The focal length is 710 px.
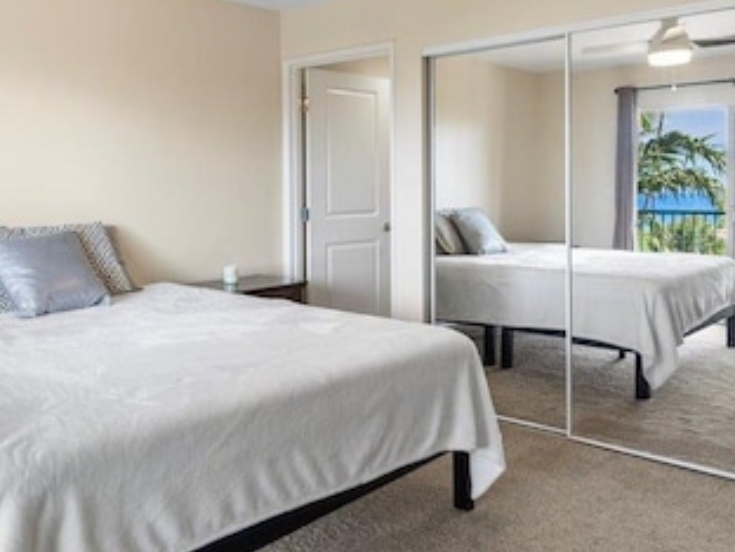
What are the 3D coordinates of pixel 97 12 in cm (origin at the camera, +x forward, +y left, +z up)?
(377, 151, 147)

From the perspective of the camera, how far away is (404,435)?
242 cm

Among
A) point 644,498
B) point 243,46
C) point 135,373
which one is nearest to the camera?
point 135,373

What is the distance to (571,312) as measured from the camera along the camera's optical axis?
3.81 metres

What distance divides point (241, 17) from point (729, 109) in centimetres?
296

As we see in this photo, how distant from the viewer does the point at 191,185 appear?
4.37 m

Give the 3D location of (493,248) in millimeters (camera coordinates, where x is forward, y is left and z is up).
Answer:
(4072, -700, 169)

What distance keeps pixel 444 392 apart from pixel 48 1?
286 centimetres

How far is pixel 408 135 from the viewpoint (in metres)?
4.18

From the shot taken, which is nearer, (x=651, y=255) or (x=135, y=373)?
(x=135, y=373)

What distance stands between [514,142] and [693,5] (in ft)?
3.61

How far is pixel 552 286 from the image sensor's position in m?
3.88

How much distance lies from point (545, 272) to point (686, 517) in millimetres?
1387

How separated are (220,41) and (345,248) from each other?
164cm

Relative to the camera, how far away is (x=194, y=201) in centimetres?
440

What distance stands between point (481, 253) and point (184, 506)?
2690 millimetres

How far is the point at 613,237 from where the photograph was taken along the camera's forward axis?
3616mm

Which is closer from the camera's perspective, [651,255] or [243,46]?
[651,255]

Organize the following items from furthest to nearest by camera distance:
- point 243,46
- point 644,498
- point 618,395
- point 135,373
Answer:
point 243,46
point 618,395
point 644,498
point 135,373

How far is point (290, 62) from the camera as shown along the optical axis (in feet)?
15.7

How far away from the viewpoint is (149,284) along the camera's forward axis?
4.15 meters

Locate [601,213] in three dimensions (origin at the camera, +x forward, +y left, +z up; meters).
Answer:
(3.63, -1.17, 0.33)
